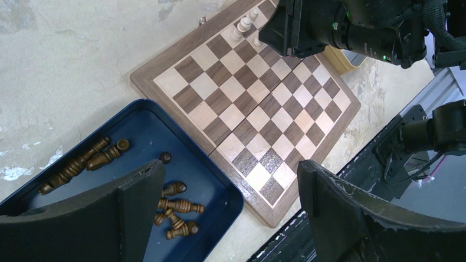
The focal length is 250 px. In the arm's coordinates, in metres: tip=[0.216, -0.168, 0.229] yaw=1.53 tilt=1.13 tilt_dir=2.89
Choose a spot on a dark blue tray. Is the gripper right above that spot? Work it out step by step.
Dark blue tray: at (141, 124)
Going straight down, the gripper lands at: (176, 178)
Error right in the image ≈ -0.049 m
Error up in the image ≈ 0.067 m
Image right, in the arm's axes = (cos(yaw), sin(yaw)) = (cos(1.53), sin(1.53)) = (0.041, 0.999)
Image up, in the arm's axes = (-sin(yaw), cos(yaw)) = (-0.999, 0.041)
Move = error right × image right + error up × image up = -0.049 × (0.041, 0.999) + 0.067 × (-0.999, 0.041) = (-0.069, -0.046) m
Goal = tip + move = (0.216, -0.168) + (-0.069, -0.046) = (0.147, -0.214) m
Length of the move = √((-0.069)² + (-0.046)²) = 0.083 m
Lined up (within 0.02 m)? 0.083 ≥ 0.02, so no
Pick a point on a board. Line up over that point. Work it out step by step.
Board: at (263, 105)
Going straight down, the gripper lands at: (176, 178)
Error right in the image ≈ 0.120 m
Error up in the image ≈ 0.111 m
Image right, in the arm's axes = (cos(yaw), sin(yaw)) = (cos(1.53), sin(1.53)) = (0.041, 0.999)
Image up, in the arm's axes = (-sin(yaw), cos(yaw)) = (-0.999, 0.041)
Move = error right × image right + error up × image up = 0.120 × (0.041, 0.999) + 0.111 × (-0.999, 0.041) = (-0.106, 0.124) m
Goal = tip + move = (0.216, -0.168) + (-0.106, 0.124) = (0.110, -0.044) m
Length of the move = √((-0.106)² + 0.124²) = 0.163 m
Lined up before the move (within 0.02 m)? 0.163 ≥ 0.02, so no
